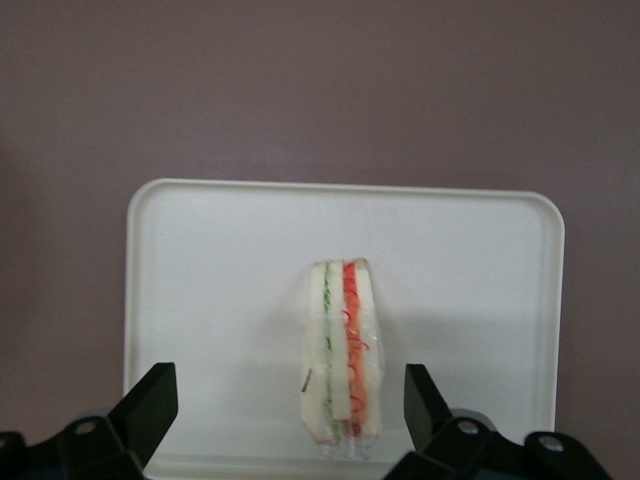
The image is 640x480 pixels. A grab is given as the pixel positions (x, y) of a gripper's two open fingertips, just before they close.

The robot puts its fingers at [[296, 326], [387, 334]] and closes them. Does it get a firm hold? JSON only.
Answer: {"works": true}

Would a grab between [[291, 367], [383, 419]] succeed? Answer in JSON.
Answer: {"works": true}

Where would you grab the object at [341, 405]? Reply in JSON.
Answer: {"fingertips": [[292, 342], [390, 346]]}

